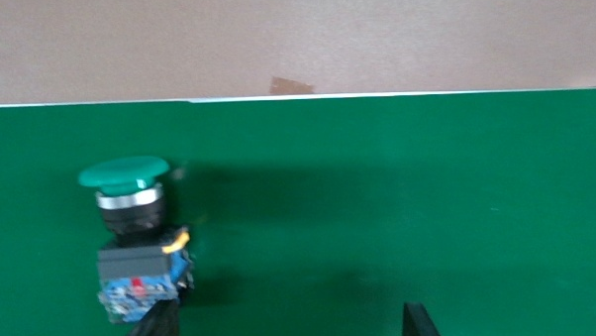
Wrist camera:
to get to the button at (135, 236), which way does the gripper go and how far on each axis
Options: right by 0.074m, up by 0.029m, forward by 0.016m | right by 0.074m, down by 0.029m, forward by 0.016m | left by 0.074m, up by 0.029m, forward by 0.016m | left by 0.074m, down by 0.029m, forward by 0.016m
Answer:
left by 0.074m, up by 0.029m, forward by 0.016m
